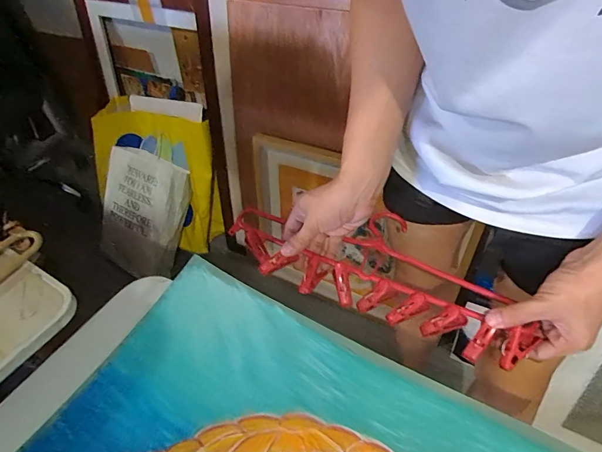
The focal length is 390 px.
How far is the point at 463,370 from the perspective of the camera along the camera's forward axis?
105.3 cm

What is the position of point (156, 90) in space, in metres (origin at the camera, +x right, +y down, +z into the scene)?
(-0.501, -0.470, 1.344)

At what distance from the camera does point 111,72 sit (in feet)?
4.496

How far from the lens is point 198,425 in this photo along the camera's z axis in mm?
387

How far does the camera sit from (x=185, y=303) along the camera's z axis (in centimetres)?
47.1

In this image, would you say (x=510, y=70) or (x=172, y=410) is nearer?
(x=510, y=70)

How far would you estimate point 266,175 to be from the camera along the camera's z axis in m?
1.073

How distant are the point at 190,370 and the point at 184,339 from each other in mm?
37

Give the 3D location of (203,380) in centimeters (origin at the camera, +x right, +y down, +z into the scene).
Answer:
(-10.5, 16.6, 41.7)

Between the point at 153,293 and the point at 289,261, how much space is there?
7.29 inches

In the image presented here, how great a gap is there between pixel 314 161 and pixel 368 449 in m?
0.738

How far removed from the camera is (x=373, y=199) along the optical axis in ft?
1.466

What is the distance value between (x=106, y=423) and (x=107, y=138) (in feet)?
3.862

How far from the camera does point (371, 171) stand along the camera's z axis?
42.9 cm

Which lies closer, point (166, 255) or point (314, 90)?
point (314, 90)

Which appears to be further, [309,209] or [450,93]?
[309,209]

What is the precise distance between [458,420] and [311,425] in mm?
143

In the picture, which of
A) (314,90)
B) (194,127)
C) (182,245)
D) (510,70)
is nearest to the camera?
(510,70)

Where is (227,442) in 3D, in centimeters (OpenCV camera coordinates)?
(-7.1, 21.0, 37.4)

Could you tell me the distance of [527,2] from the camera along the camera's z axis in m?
0.206

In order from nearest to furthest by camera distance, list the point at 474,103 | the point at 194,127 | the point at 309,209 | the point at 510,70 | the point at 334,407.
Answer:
the point at 510,70, the point at 474,103, the point at 334,407, the point at 309,209, the point at 194,127

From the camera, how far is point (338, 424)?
1.251 ft

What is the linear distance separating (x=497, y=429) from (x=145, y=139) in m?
1.319
